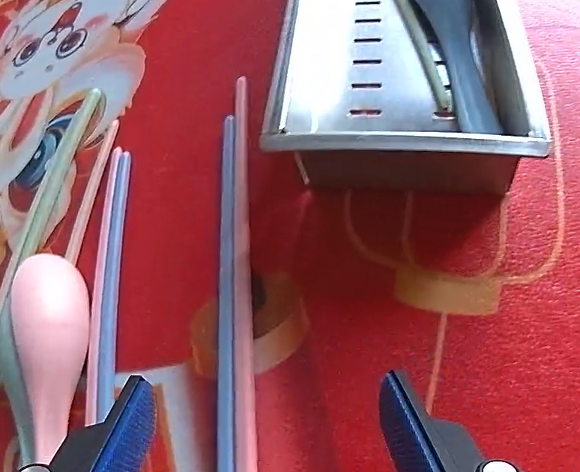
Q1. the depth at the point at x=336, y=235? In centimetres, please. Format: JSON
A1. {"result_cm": 17.9}

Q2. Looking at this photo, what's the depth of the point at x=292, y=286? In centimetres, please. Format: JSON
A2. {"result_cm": 17.4}

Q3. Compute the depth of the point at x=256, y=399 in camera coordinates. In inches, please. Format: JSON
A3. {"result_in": 6.3}

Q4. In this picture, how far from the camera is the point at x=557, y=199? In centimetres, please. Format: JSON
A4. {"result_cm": 16.3}

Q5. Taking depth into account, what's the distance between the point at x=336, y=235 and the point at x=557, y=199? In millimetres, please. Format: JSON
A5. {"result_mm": 91}

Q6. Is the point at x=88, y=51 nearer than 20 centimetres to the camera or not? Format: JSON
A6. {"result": false}

